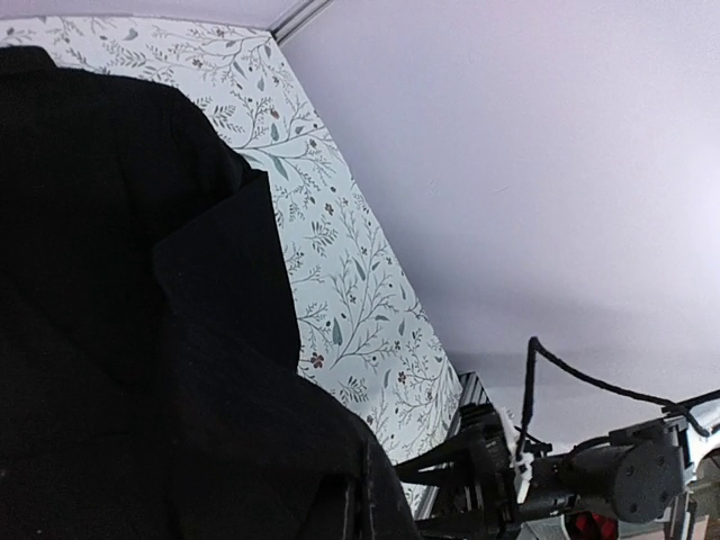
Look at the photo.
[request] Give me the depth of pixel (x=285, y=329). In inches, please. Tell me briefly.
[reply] Somewhere near 14.5 inches.
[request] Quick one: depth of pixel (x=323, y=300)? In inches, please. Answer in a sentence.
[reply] Its depth is about 17.1 inches.
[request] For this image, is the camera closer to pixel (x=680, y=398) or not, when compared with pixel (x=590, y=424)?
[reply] yes
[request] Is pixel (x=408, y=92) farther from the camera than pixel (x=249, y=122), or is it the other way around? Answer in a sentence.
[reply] It's pixel (x=408, y=92).
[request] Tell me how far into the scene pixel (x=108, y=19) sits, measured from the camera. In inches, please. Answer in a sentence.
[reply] The camera is 11.7 inches from pixel (x=108, y=19).
